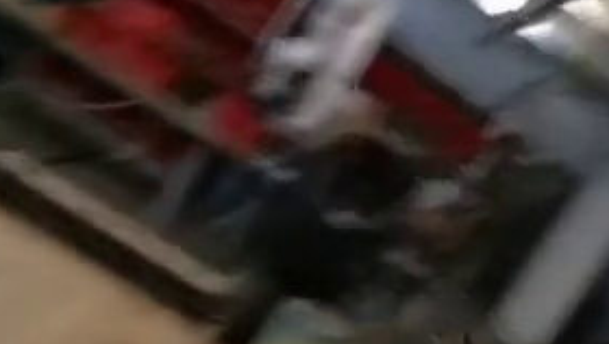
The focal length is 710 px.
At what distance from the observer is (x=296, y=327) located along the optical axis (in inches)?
26.36

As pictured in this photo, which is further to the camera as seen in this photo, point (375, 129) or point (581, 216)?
point (581, 216)

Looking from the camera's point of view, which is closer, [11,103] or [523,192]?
[11,103]

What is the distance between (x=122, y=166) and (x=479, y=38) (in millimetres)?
2180

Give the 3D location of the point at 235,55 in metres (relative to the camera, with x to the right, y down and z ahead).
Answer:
(-0.318, -0.558, 3.576)

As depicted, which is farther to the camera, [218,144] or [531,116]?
[531,116]

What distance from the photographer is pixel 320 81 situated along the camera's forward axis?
2831 millimetres

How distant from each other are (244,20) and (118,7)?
2.173ft

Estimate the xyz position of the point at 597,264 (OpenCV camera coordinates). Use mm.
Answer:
(1812, 565, 4146)

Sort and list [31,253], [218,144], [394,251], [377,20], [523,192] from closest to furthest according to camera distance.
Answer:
[394,251]
[31,253]
[377,20]
[218,144]
[523,192]

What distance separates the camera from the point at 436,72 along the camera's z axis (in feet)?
13.956

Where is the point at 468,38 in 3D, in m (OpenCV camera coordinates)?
(0.997, -0.803, 4.248)

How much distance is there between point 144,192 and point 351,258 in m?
3.315

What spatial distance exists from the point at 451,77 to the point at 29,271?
3.818m

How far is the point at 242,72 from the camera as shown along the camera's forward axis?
3.500 meters

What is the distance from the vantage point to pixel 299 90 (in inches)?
115.38

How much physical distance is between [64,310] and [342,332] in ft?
0.818

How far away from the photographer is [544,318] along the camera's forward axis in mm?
4177

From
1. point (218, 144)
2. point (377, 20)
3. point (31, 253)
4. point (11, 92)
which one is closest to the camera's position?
point (31, 253)

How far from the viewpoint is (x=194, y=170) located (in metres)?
3.702

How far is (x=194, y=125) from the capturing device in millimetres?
3474

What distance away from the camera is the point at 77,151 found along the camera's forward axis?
3848 millimetres

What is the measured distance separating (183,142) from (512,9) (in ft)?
6.836
